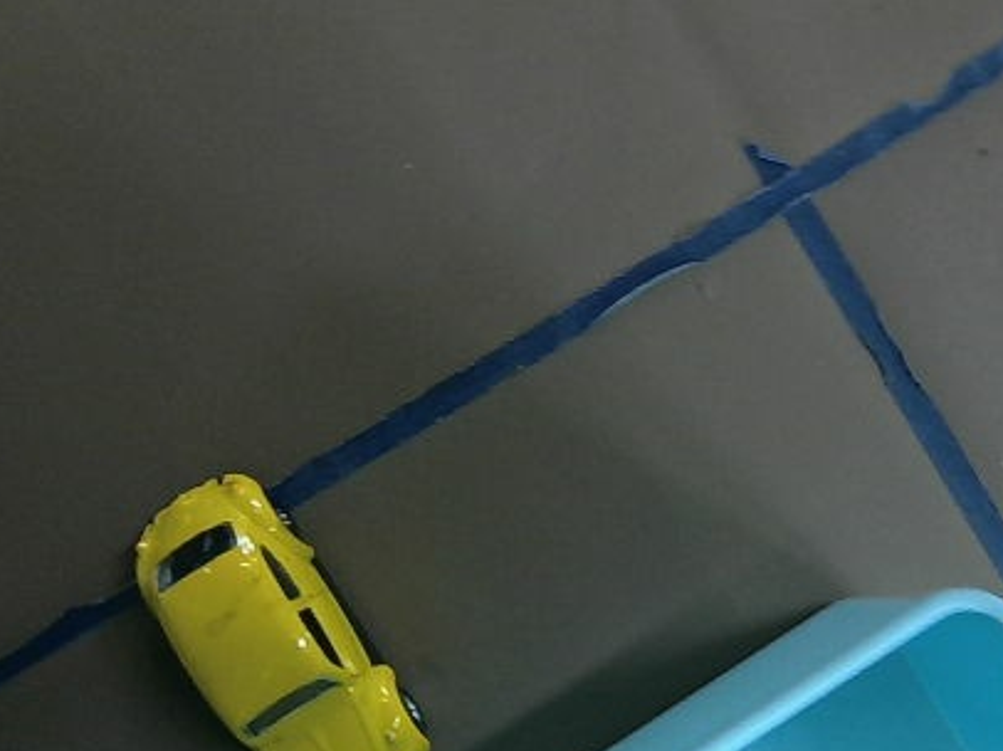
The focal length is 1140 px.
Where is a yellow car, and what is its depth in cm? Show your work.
Position in the image: (238, 594)
Endpoints: (204, 696), (340, 606)
Apparent size = √((340 - 204)² + (696 - 606)²) = 163 px
Actual size ≈ 4.6 cm
Distance from the camera = focal length × actual size / apparent size = 1140 × 4.6 / 163 = 32.2 cm
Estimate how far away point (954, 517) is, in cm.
35.8
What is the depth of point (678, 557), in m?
0.356
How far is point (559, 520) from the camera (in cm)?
35.5
